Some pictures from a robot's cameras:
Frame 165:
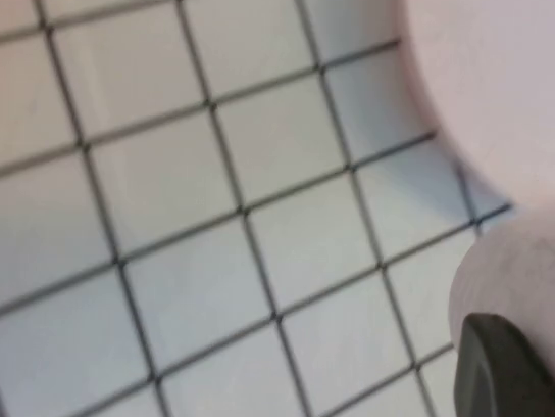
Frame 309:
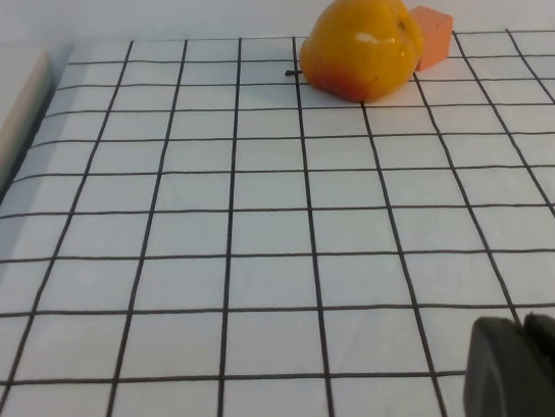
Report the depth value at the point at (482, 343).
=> 10.8 cm
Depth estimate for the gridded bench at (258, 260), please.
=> 35.3 cm
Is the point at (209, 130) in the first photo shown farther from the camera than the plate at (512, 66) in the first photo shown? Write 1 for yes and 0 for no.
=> 0
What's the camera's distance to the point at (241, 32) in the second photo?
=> 57.1 cm
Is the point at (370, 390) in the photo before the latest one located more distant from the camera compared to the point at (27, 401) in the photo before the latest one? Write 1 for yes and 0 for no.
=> 1
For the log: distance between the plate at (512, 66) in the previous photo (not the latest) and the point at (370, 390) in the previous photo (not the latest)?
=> 16.7 cm
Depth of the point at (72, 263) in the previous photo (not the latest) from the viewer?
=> 23.6 cm
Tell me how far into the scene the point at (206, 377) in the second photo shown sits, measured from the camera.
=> 29.4 cm
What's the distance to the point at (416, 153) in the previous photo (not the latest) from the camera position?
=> 28.9 cm
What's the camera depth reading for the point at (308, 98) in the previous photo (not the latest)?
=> 27.6 cm
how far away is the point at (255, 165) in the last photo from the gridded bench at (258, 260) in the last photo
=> 9.0 cm
